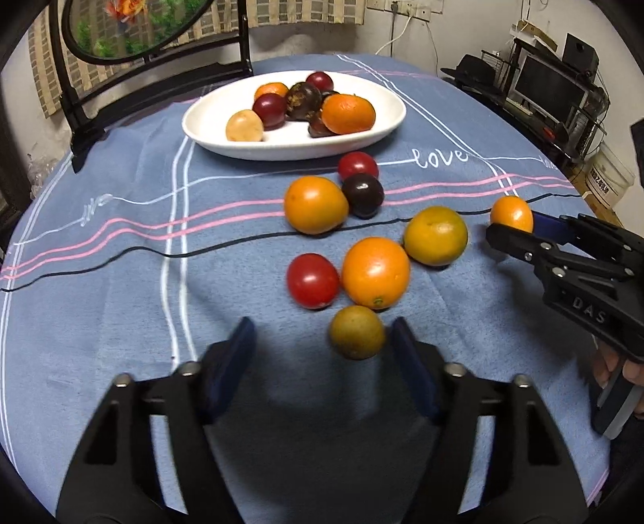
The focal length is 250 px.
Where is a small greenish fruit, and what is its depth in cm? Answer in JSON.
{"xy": [356, 333], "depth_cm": 10.9}
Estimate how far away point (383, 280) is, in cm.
11.7
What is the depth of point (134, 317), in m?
0.12
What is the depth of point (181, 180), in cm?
19.5
